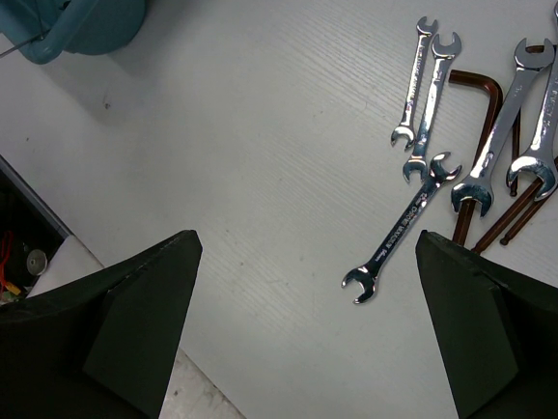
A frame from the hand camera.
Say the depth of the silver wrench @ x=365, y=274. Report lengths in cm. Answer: Approximately 32.6 cm
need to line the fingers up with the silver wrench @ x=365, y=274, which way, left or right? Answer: Right
